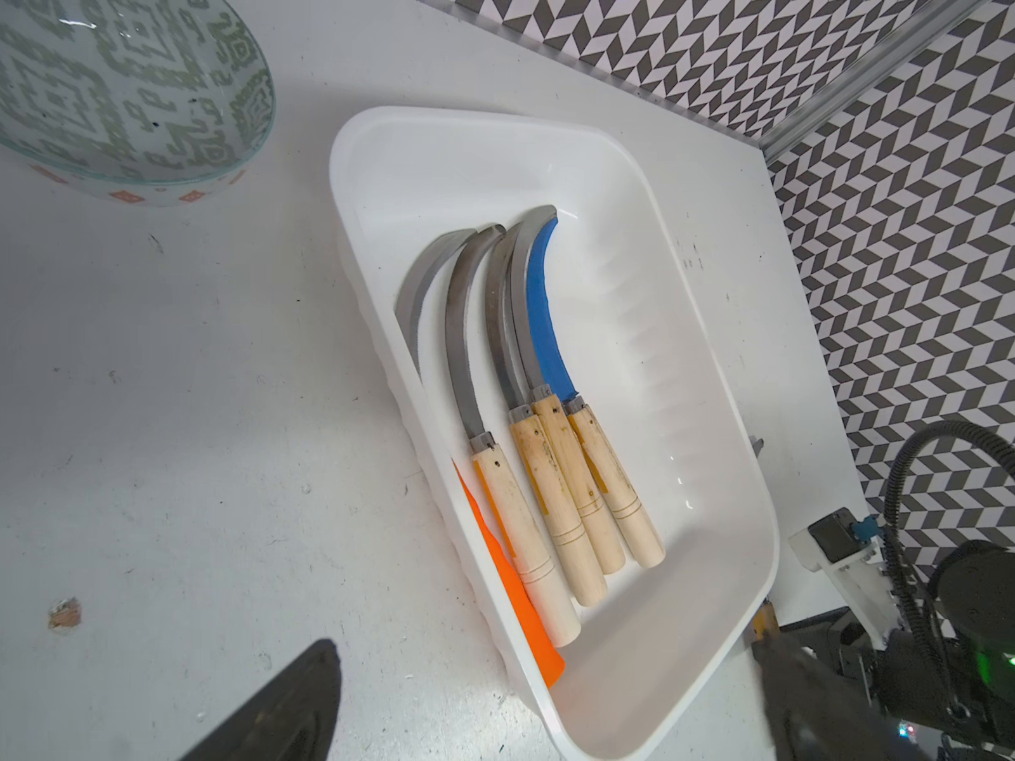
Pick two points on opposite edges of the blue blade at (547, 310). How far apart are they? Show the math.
True size ≈ 13.0 cm
Endpoints: (538, 233), (557, 395)
Size in the image = √((557 - 538)² + (395 - 233)²) = 163 px
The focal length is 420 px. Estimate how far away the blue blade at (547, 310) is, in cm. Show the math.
Distance from the camera = focal length × true size / size in the image = 420 × 13.0 / 163 = 33.5 cm
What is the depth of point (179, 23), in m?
0.21
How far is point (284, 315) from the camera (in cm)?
24.4
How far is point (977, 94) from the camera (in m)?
0.54
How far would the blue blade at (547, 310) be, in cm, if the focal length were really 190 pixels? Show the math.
Distance from the camera = focal length × true size / size in the image = 190 × 13.0 / 163 = 15.2 cm
